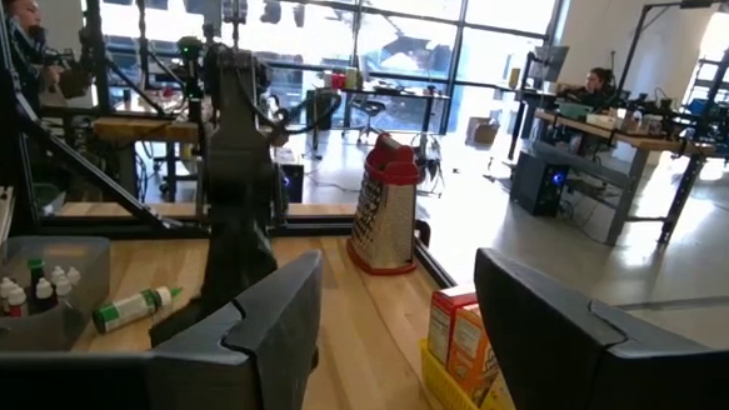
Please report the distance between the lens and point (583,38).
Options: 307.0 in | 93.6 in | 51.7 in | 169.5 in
169.5 in
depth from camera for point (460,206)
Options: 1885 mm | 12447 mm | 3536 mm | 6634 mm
3536 mm
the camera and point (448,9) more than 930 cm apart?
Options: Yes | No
No
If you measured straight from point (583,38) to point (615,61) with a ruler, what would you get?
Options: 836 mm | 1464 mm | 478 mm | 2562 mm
478 mm
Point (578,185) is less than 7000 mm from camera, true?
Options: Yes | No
Yes
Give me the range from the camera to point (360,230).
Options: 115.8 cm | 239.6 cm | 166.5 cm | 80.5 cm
80.5 cm
